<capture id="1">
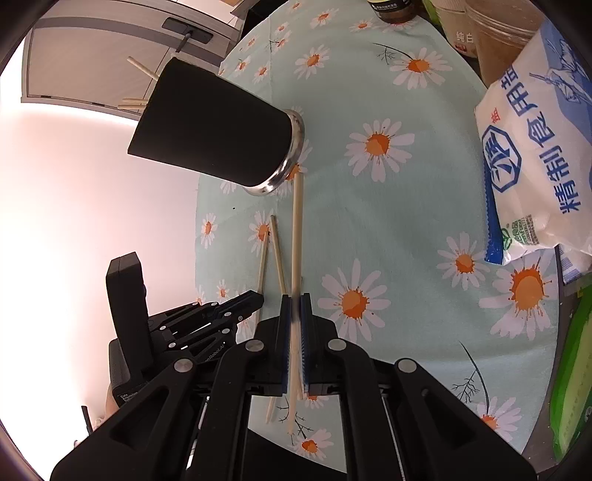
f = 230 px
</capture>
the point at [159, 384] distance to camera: 2.1in
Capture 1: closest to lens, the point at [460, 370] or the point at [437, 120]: the point at [460, 370]
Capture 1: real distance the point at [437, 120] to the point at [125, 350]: 11.4in
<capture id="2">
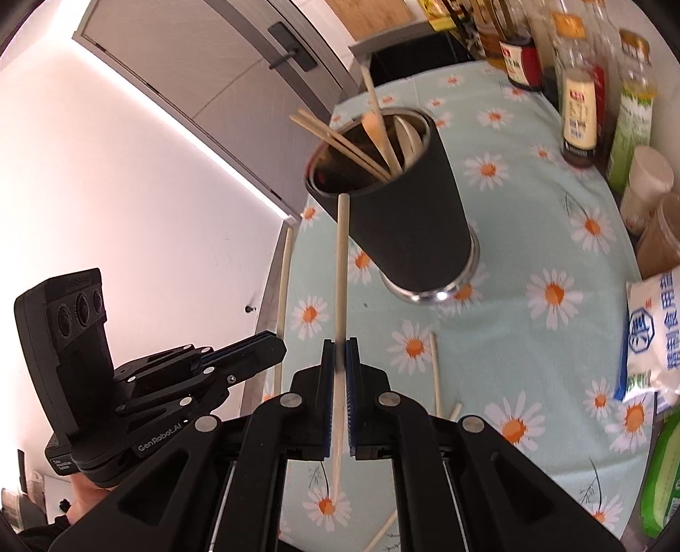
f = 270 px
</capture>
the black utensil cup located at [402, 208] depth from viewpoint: 6.6in
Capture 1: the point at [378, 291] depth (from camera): 6.3in
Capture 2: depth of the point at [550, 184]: 9.5in
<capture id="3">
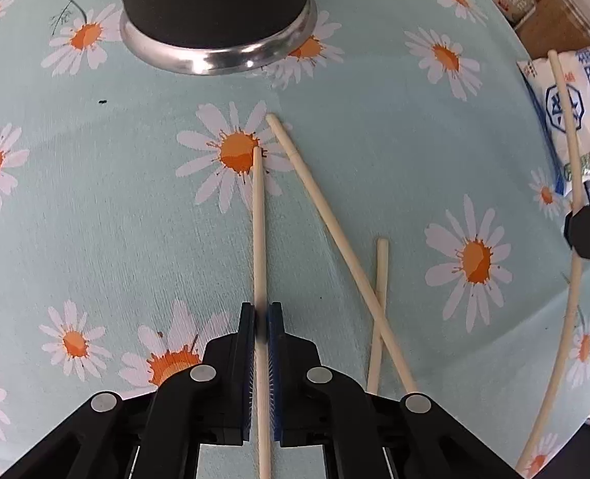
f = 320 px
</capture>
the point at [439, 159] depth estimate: 6.1in
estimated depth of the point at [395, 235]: 5.7in
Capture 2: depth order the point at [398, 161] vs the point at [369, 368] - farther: the point at [398, 161]
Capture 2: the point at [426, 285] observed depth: 10.2in
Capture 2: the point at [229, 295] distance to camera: 59.9in
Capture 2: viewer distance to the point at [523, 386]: 7.3in
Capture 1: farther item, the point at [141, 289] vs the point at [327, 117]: the point at [327, 117]
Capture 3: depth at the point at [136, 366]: 4.6in
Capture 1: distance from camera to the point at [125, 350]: 4.5in
